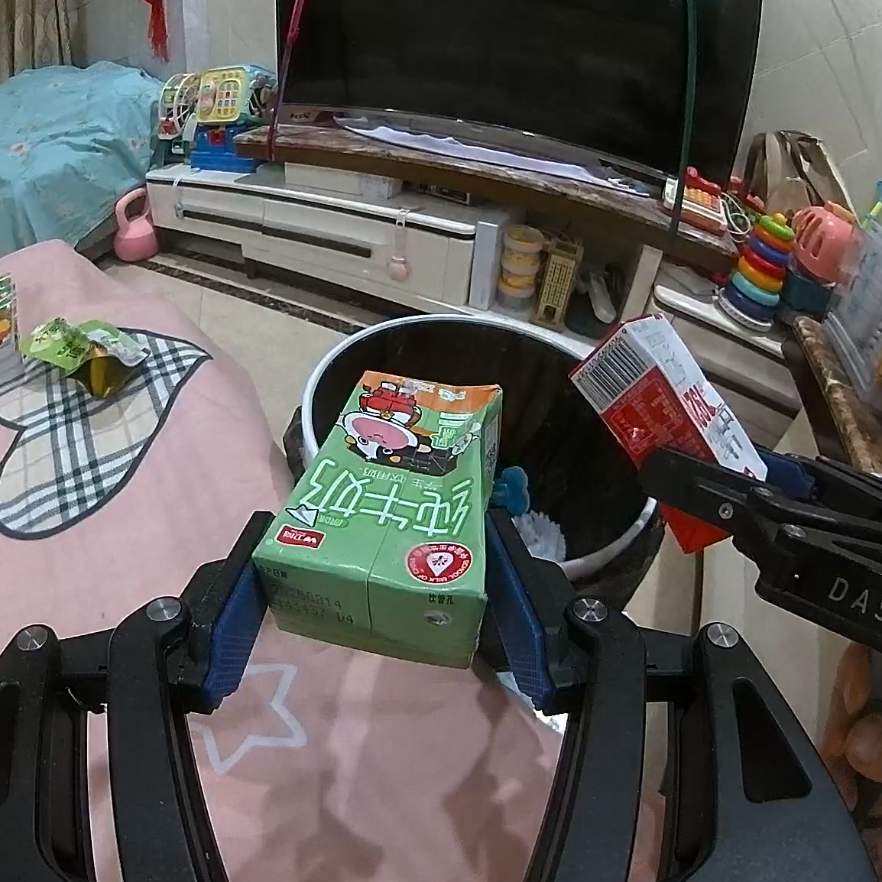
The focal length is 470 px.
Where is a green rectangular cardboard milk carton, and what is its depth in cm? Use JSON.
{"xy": [370, 559], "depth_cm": 9.1}
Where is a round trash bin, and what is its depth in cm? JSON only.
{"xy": [582, 479], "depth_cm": 29.8}
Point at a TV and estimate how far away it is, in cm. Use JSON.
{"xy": [540, 17], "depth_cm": 73.5}
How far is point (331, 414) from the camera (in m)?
0.273
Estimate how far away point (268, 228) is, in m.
1.234
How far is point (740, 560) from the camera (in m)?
0.582
